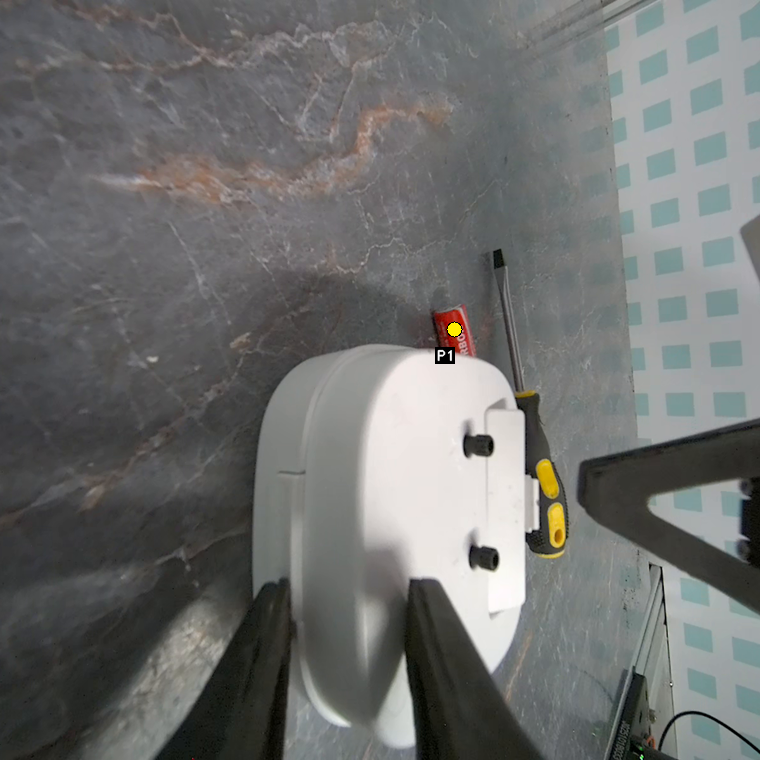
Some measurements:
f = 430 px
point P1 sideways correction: Right by 0.048 metres
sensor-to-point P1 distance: 0.183 metres
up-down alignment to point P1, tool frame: Up by 0.019 metres
